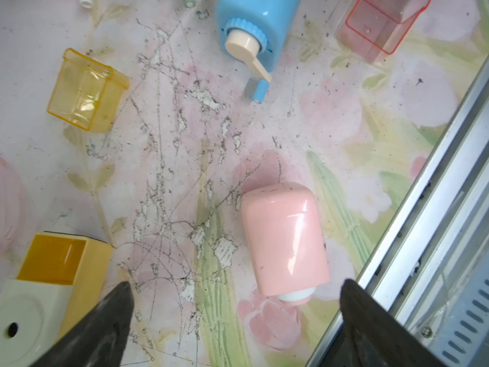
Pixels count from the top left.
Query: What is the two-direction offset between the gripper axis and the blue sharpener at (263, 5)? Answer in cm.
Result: Right: 1.7 cm and up: 10.4 cm.
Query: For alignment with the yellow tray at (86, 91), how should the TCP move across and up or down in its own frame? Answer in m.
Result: Left: 0.155 m and up: 0.039 m.
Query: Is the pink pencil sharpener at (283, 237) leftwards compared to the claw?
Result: No.
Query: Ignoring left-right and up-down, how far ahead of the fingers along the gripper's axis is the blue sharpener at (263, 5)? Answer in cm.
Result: About 11.8 cm.
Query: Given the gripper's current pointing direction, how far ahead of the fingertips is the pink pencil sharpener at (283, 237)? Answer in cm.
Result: About 5.7 cm.
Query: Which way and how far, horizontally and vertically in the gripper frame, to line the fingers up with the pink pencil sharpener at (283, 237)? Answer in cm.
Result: Right: 3.1 cm and down: 2.5 cm.
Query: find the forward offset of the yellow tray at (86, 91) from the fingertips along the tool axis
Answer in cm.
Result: About 18.4 cm.
